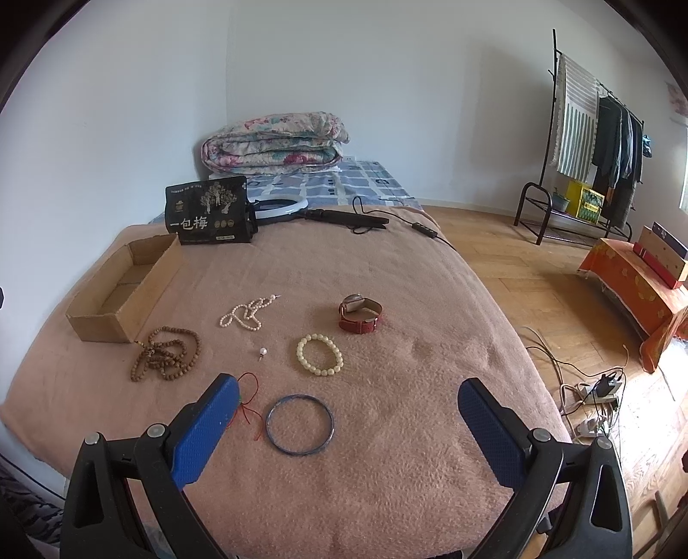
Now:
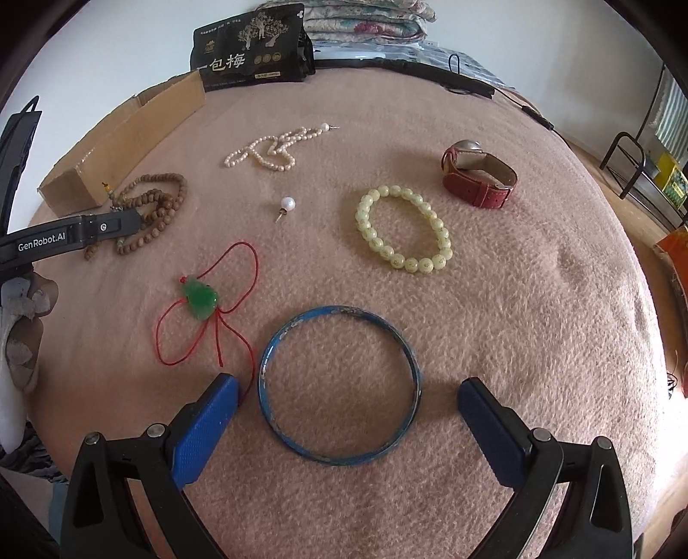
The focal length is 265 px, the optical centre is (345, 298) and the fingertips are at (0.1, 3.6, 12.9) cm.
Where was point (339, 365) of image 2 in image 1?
[298, 417]
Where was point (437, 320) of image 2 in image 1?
[338, 393]
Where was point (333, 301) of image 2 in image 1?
[292, 393]
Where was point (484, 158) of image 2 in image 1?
[363, 302]
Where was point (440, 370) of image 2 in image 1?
[342, 412]
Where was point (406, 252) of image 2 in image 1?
[322, 367]
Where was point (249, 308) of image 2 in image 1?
[256, 401]
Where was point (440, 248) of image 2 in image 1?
[337, 362]
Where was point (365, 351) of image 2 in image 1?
[308, 410]
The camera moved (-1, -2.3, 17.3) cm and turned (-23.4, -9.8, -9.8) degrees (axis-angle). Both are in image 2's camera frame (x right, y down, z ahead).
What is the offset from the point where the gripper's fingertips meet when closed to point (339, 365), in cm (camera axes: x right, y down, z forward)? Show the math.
Same point in image 1: (298, 417)
Lens distortion: too large to triangulate
Depth by eye ≈ 11.2 cm
Right of the camera = (x − centre x) × depth / focal length = (339 − 345) × 11.2 / 265 = -0.3 cm
Down from the camera = (y − centre y) × depth / focal length = (365 − 298) × 11.2 / 265 = 2.8 cm
Offset = (right, down, depth) − fingertips = (-0.3, 2.8, 11.2) − (0.1, 3.6, 12.9) = (-0.4, -0.8, -1.7) cm
Between the fingers? maybe
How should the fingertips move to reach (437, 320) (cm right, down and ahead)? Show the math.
Same point in image 1: (338, 393)
Lens distortion: too large to triangulate
Depth by eye ≈ 12.1 cm
Right of the camera ≈ 4.4 cm
Down from the camera ≈ 1.0 cm
Offset = (right, down, depth) − fingertips = (4.4, 1.0, 12.1) − (0.1, 3.6, 12.9) = (4.3, -2.6, -0.8) cm
Between the fingers? no
